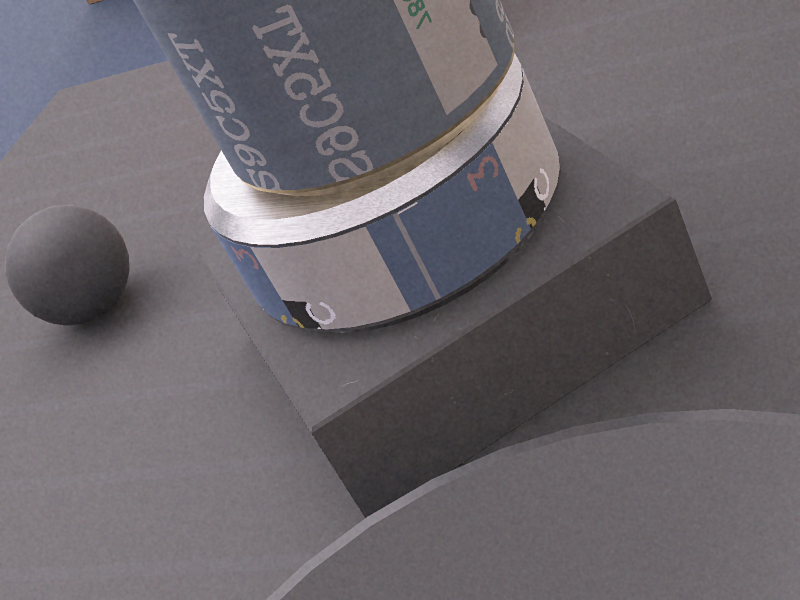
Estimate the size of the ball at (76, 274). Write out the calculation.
Real size ~ 3.9 cm
Edge pixels: (24, 222), (110, 308)
Apparent size = sqrt((110 - 24)**2 + (308 - 222)**2) = 122 px
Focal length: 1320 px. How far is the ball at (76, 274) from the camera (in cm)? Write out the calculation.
Distance from the camera = focal length * real size / apparent size = 1320 * 3.9 / 122 = 42.2 cm
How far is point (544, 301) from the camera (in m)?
0.300
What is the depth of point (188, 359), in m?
0.397
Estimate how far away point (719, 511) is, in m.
0.248
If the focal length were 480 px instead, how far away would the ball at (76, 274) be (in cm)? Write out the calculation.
Distance from the camera = focal length * real size / apparent size = 480 * 3.9 / 122 = 15.3 cm
